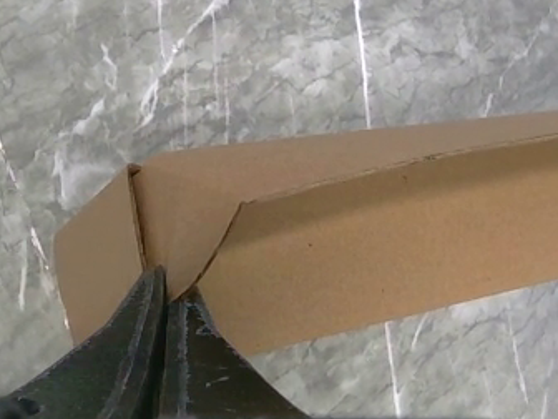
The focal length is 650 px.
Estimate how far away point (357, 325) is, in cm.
18.2
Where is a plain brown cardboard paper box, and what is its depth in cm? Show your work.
Pixel: (308, 238)
Edges: (386, 128), (406, 315)
Size in the image = √((406 - 386)² + (315 - 128)²) = 188 px
Real size ≈ 5.4 cm
Distance = focal length · real size / size in the image = 650 · 5.4 / 188 = 18.7 cm
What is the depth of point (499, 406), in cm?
30.2
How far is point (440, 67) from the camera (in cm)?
33.8
